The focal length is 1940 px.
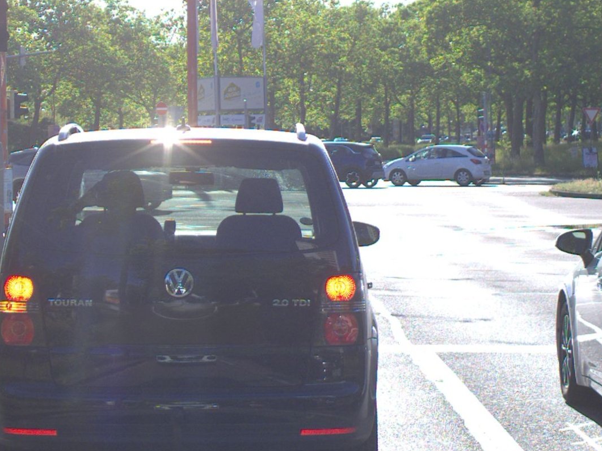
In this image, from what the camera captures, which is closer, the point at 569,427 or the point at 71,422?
the point at 71,422

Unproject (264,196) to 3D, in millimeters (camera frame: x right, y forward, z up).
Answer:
(-153, 8054, 118)

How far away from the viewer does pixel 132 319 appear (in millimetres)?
7700

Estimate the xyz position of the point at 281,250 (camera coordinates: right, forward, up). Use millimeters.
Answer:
(-97, 9588, -121)

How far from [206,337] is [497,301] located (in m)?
12.4

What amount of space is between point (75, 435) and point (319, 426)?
3.30 ft

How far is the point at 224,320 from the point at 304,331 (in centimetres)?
33

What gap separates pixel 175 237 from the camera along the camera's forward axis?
32.0 ft

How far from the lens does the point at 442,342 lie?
1569cm

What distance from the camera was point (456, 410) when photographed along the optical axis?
1158cm

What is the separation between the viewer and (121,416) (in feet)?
25.9

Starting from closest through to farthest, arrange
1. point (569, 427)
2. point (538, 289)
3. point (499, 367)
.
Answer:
1. point (569, 427)
2. point (499, 367)
3. point (538, 289)

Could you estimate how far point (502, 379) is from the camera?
43.2ft

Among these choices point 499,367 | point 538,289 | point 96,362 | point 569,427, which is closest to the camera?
point 96,362

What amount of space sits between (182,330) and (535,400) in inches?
177

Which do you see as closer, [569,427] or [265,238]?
[265,238]

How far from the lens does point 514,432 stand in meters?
10.6

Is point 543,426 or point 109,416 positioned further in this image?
point 543,426

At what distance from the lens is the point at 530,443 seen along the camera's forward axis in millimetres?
10272

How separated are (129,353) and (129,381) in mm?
115

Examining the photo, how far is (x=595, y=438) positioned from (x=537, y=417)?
81 cm

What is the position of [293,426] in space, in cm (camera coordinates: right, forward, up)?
(-3, 794, -82)

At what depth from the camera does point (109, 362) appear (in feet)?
26.1
